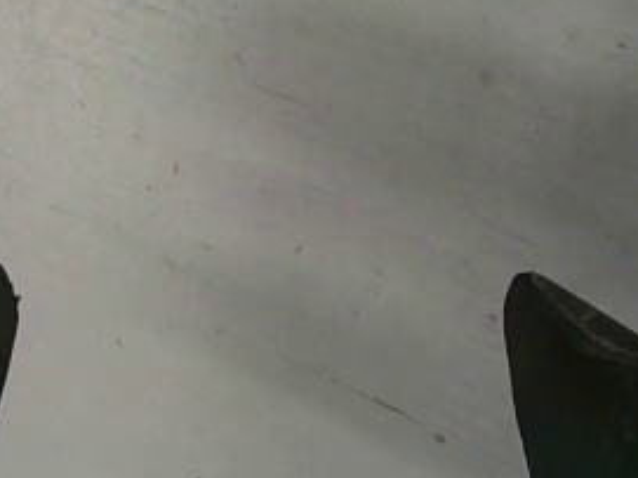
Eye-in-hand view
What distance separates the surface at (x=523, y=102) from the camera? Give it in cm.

~16.9 centimetres

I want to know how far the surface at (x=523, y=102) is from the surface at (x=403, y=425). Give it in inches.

~3.2 inches

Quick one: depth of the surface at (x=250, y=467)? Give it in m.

~0.241 metres

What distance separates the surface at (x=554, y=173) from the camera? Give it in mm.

~171 millimetres

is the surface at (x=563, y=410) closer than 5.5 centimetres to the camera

no

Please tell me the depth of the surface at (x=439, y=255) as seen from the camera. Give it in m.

~0.190 metres

